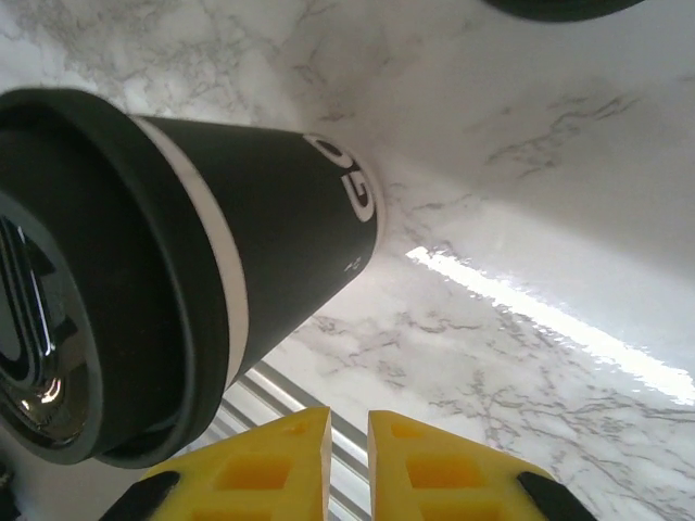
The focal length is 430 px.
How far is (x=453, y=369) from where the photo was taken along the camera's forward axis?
0.584 ft

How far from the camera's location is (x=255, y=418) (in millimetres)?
259

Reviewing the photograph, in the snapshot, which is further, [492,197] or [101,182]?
[492,197]

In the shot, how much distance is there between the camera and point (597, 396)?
151 mm

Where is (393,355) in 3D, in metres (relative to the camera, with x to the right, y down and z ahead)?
(0.021, 0.041, 0.191)

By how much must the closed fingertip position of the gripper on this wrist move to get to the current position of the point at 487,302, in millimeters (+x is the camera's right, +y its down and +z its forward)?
(52, -22, 69)

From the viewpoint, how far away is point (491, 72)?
0.139 meters

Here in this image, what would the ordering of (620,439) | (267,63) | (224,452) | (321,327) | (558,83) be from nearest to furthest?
(224,452) → (558,83) → (620,439) → (267,63) → (321,327)

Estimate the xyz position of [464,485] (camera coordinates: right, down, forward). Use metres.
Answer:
(0.019, 0.037, 0.070)

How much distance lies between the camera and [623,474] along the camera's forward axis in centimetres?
15.4

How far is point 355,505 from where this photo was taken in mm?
236

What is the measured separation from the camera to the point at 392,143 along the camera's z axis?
6.43 inches

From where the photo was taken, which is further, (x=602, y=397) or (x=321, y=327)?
(x=321, y=327)

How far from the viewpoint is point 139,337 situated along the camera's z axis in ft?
0.250

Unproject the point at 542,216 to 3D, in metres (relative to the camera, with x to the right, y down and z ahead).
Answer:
(0.066, -0.016, 0.143)

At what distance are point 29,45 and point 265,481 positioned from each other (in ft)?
1.061

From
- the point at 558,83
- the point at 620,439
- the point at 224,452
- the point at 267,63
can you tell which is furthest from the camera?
the point at 267,63

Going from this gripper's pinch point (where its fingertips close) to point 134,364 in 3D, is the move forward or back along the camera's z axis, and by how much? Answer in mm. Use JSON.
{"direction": "back", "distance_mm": 17}

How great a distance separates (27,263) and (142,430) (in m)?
0.040

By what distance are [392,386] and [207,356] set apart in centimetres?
12.9

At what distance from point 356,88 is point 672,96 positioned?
0.101 meters

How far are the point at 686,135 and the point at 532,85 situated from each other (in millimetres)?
44

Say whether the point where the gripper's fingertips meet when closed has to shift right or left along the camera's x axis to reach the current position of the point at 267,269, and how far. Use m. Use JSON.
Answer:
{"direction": "left", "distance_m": 0.019}

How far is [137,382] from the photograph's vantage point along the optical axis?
0.256ft

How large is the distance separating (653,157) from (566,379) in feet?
0.262

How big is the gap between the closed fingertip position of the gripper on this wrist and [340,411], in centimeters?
13.3
